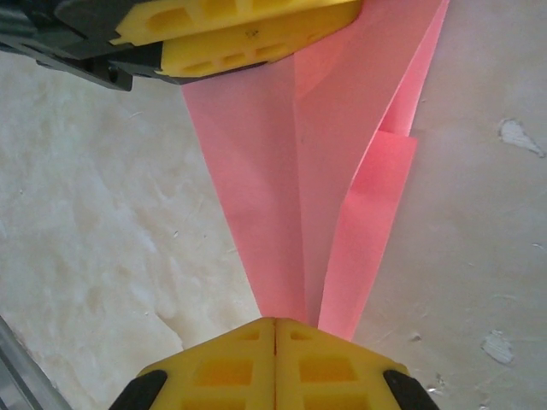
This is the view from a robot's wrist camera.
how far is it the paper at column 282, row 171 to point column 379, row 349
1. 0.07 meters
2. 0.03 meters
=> 1
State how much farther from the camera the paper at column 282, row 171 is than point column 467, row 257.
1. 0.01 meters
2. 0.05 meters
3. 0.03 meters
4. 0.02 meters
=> 3
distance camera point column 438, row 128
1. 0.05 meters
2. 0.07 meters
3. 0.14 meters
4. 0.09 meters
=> 4
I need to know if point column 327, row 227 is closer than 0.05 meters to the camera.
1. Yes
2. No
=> 2
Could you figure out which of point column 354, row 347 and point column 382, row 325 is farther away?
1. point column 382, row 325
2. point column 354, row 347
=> 1
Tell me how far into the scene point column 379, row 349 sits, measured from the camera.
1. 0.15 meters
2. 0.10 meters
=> 2
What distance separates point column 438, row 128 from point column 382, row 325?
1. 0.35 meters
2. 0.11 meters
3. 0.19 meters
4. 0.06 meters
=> 4
